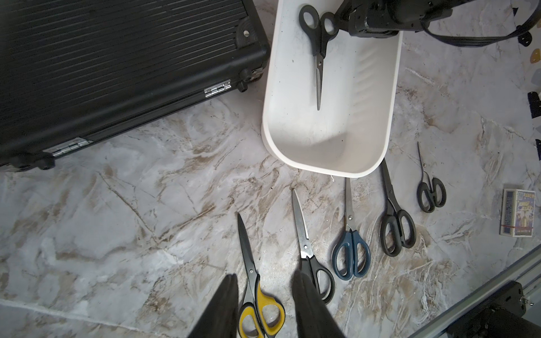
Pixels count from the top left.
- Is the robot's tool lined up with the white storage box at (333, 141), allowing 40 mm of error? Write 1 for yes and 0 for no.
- 0
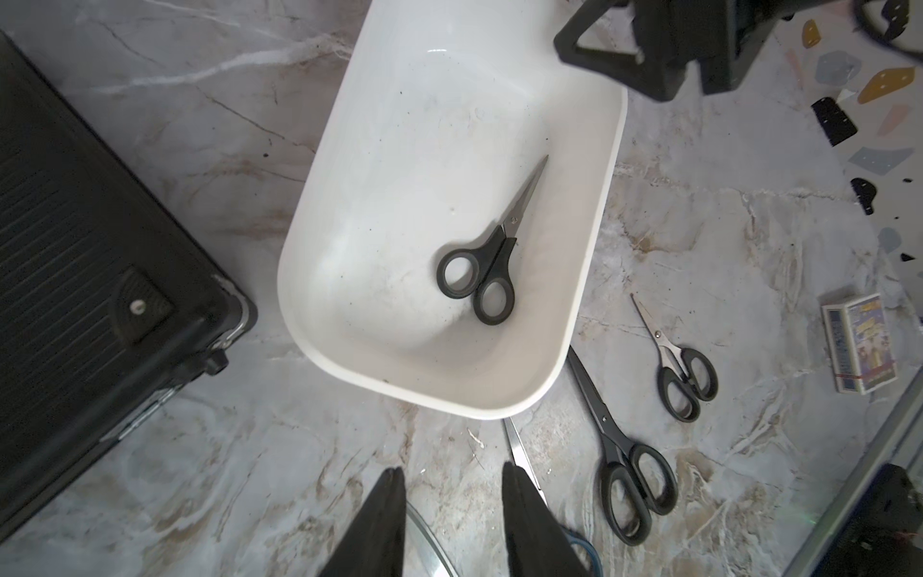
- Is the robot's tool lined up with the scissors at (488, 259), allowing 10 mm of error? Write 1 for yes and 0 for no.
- 0
